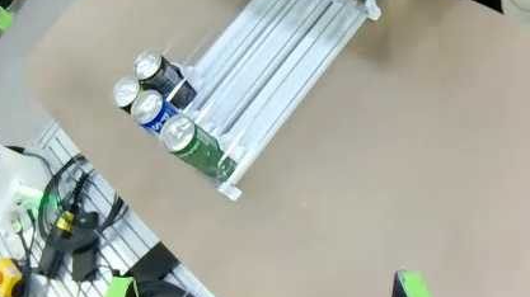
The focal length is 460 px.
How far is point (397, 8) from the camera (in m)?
0.71
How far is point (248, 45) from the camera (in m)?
0.78
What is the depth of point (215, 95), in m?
0.76
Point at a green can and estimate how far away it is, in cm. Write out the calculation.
Location: (183, 137)
Edges: (188, 163), (209, 134)
Apparent size = √((209 − 188)² + (163 − 134)²) = 36 px
True size ≈ 4.7 cm
Distance from the camera = focal length × true size / apparent size = 460 × 4.7 / 36 = 60.1 cm
